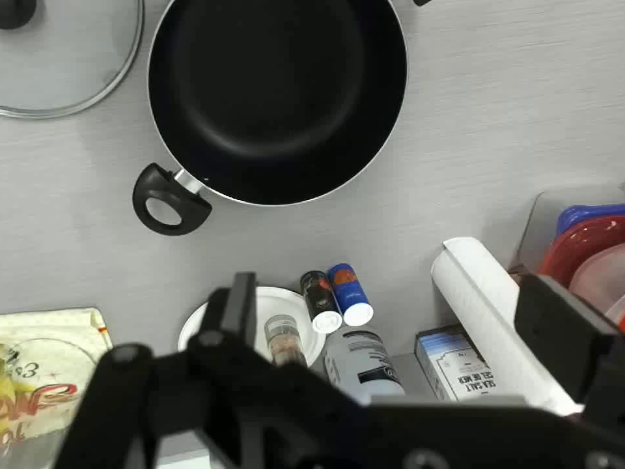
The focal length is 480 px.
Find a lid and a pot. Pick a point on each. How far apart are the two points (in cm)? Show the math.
Lid: at (60, 71), depth ≈ 49.4 cm
Pot: at (278, 98), depth ≈ 53.0 cm
Difference in the image plane ≈ 22.4 cm
Depth difference = 53.0 - 49.4 = 3.6 cm
Straight-line distance = √(difference in the image plane² + depth difference²) = √(22.4² + 3.6²) = 22.7 cm
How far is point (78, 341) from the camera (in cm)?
67.1
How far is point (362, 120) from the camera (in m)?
0.52
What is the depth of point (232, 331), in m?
0.12
